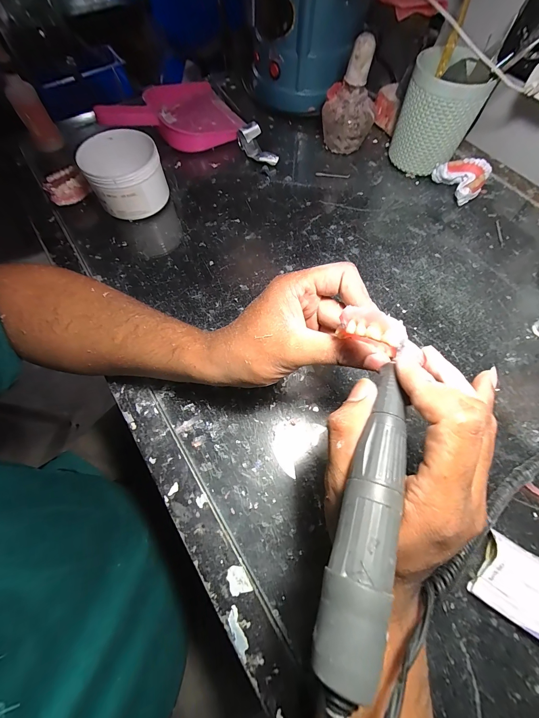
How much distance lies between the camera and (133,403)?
11.27 inches

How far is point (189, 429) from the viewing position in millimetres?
275

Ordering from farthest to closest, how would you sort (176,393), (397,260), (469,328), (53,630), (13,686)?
(397,260), (469,328), (176,393), (53,630), (13,686)

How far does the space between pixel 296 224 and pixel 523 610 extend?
42.6cm

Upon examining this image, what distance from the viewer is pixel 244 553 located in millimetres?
236

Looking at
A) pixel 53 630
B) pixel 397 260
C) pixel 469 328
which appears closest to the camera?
pixel 53 630

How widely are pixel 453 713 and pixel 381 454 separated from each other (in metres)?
0.213

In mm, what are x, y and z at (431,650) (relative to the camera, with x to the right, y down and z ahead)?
(118, 212, 212)

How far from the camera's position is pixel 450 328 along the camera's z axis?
0.325 m

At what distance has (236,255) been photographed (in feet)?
1.197

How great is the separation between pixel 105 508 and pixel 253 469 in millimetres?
188

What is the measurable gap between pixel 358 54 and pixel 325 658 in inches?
21.58

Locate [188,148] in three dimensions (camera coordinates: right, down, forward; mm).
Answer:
(-126, -327, 452)

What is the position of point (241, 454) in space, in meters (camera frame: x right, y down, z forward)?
(-0.025, 0.087, 0.265)

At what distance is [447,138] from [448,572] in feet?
1.553

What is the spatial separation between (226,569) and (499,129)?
67.8cm

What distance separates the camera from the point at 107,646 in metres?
0.218

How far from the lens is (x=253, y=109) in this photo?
52.7 centimetres

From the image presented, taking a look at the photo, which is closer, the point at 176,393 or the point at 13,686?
the point at 13,686

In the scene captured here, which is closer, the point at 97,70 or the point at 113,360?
the point at 113,360

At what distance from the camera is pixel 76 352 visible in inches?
9.82

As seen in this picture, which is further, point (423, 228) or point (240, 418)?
point (423, 228)

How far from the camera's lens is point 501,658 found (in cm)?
21.0
